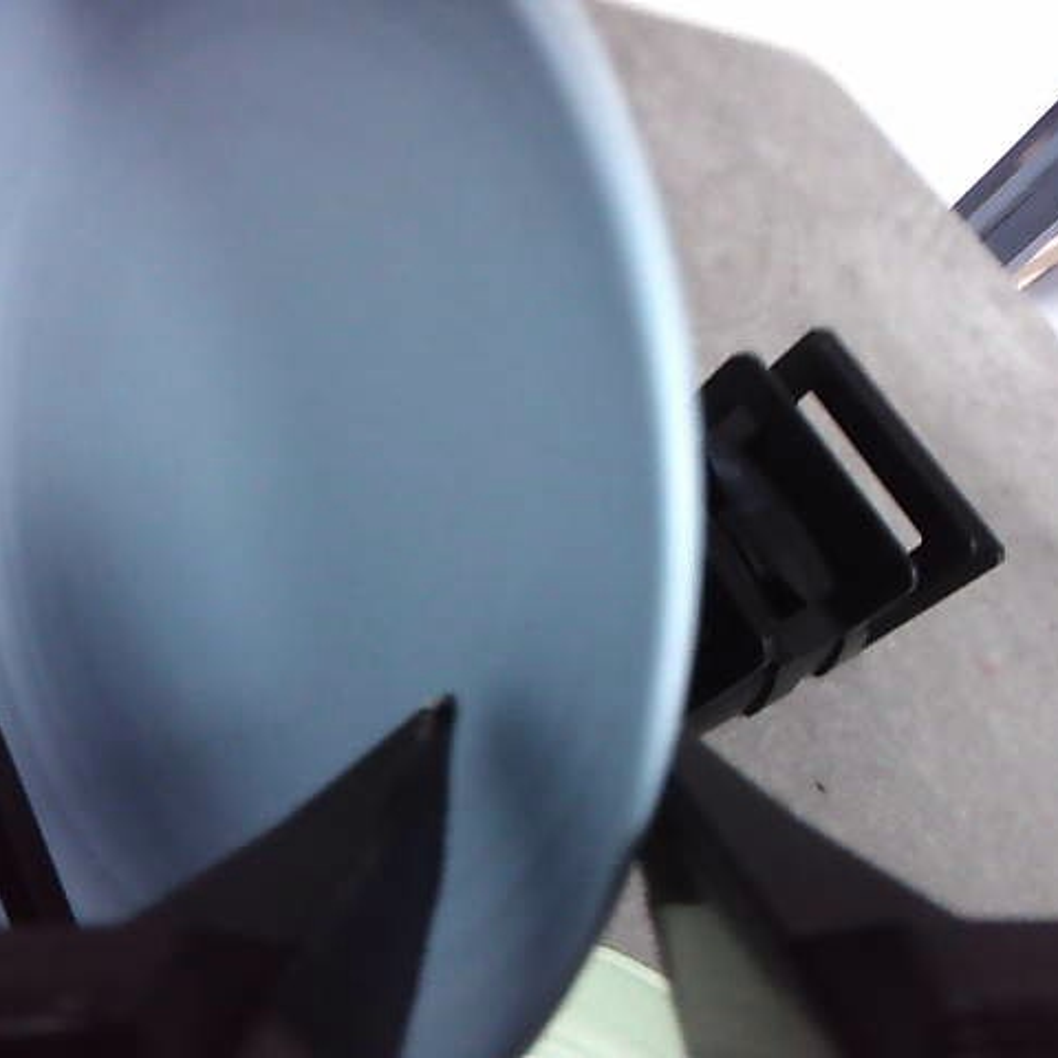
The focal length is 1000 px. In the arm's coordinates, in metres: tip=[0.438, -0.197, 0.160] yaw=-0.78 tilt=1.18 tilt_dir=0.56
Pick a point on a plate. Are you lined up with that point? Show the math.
Plate: pixel (256, 347)
Where the gripper would land, going straight down: (540, 732)
Error right in the picture ~ -0.048 m
Error up in the picture ~ 0.067 m
Picture right, in the arm's axes = (cos(yaw), sin(yaw)) = (cos(-0.78), sin(-0.78)) = (0.711, -0.703)
Picture up, in the arm's axes = (-sin(yaw), cos(yaw)) = (0.703, 0.711)
Move = error right * picture right + error up * picture up = -0.048 * (0.711, -0.703) + 0.067 * (0.703, 0.711) = (0.013, 0.081) m
New position = tip + move = (0.438, -0.197) + (0.013, 0.081) = (0.451, -0.116) m
Length of the move = sqrt(0.013**2 + 0.081**2) = 0.082 m
Lined up (within 0.02 m)? 0.082 >= 0.02, so no
